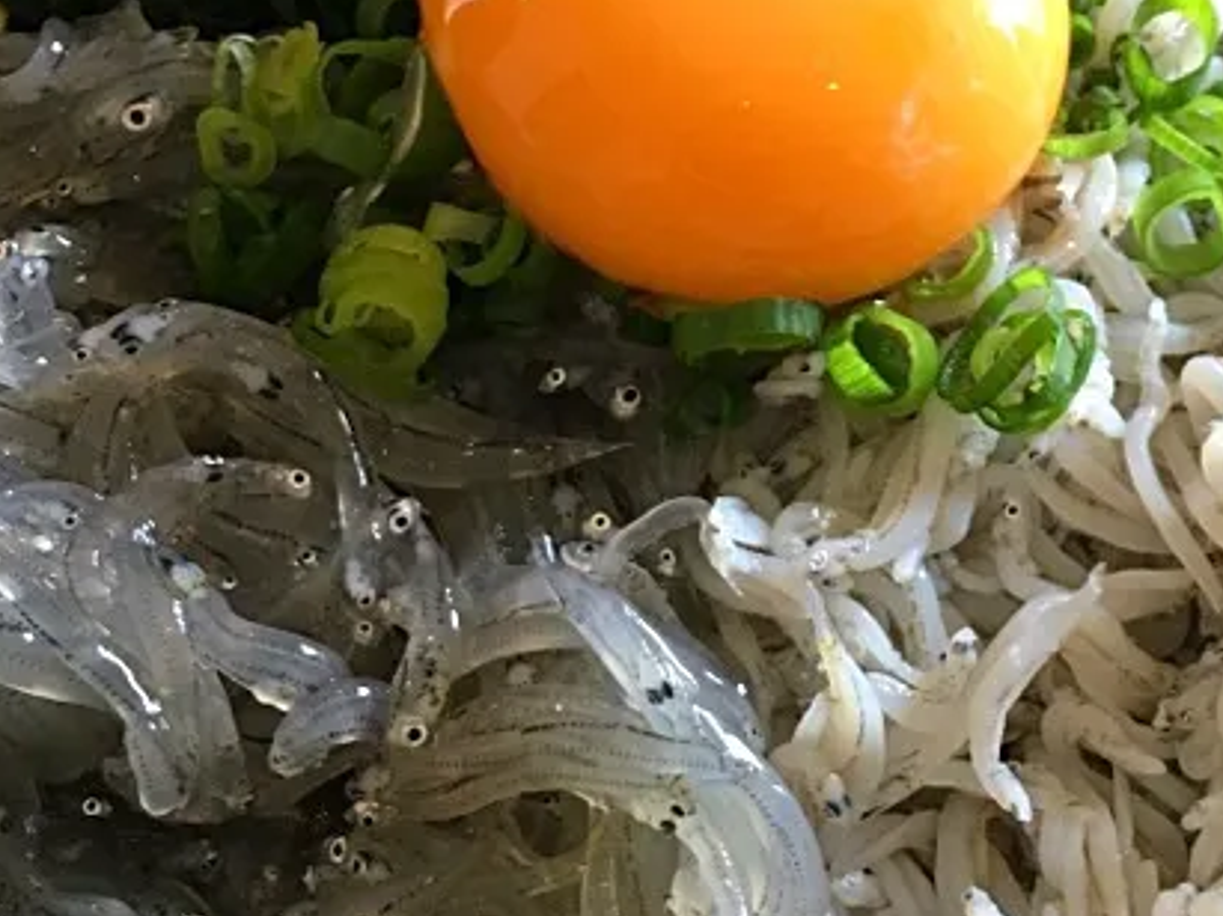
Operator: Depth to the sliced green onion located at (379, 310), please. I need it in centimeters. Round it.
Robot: 23
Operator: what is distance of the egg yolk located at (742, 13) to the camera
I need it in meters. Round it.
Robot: 0.23
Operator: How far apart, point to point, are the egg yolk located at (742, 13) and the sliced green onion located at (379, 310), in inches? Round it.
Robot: 1
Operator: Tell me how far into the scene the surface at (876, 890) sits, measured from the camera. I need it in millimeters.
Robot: 221
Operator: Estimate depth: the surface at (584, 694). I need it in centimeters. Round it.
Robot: 22
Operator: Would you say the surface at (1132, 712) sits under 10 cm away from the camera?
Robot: Nope.
